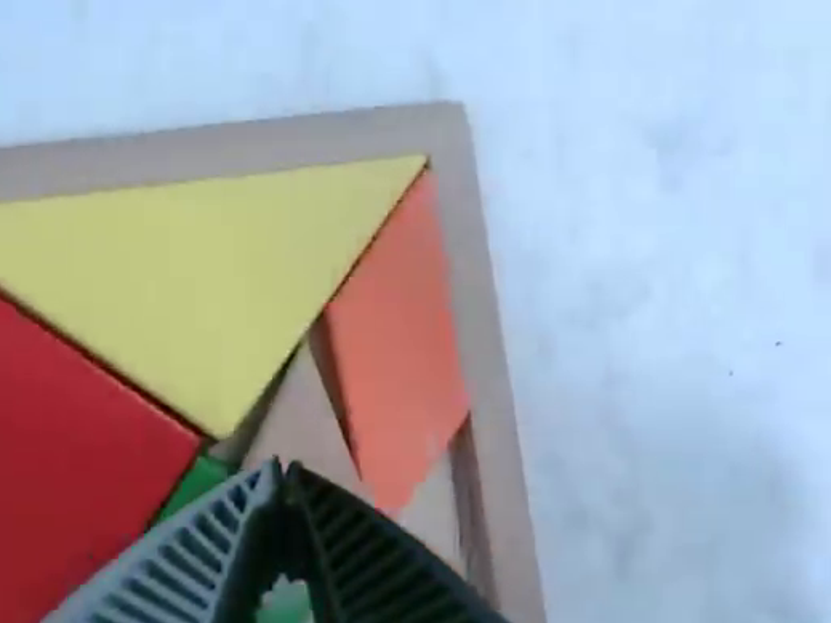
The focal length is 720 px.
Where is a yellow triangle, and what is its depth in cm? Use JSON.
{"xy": [165, 265], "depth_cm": 13.5}
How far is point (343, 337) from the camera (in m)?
0.140
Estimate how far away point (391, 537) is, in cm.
10.5
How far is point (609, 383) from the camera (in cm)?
16.1
